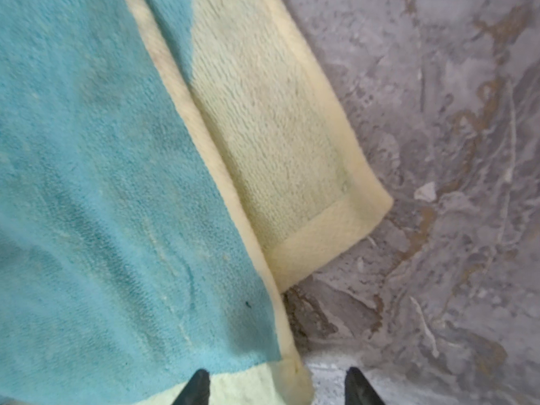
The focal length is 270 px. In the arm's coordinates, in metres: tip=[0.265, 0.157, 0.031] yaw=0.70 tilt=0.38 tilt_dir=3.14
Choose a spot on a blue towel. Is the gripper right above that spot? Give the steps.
Blue towel: pixel (86, 285)
Going straight down, the gripper lands at: (282, 364)
Gap right in the picture ≈ -0.079 m
Gap up in the picture ≈ 0.026 m
Picture right, in the arm's axes = (cos(yaw), sin(yaw)) = (cos(0.70), sin(0.70)) = (0.765, 0.644)
Picture up, in the arm's axes = (-sin(yaw), cos(yaw)) = (-0.644, 0.765)
Move = gap right · picture right + gap up · picture up = -0.079 · (0.765, 0.644) + 0.026 · (-0.644, 0.765) = (-0.077, -0.031) m
Goal = tip + move = (0.265, 0.157) + (-0.077, -0.031) = (0.188, 0.126) m
Length of the move = √((-0.077)² + (-0.031)²) = 0.083 m
Lined up (within 0.02 m)? 0.083 ≥ 0.02, so no
